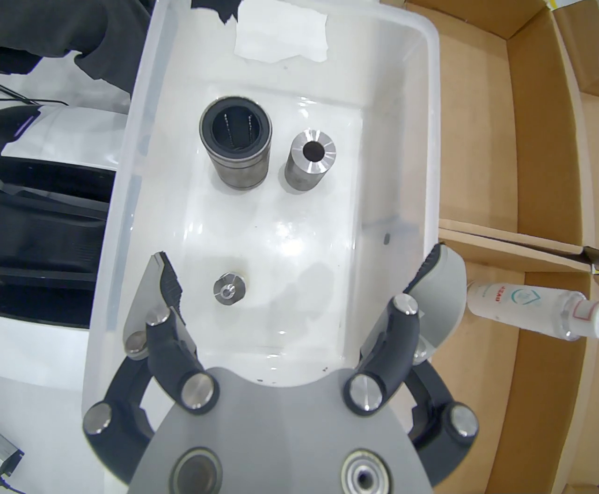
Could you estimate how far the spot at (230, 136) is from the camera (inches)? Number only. 7.8
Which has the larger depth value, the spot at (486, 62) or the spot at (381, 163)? spot at (486, 62)
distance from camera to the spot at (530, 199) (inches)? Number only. 9.8
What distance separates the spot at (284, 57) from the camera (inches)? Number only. 7.7
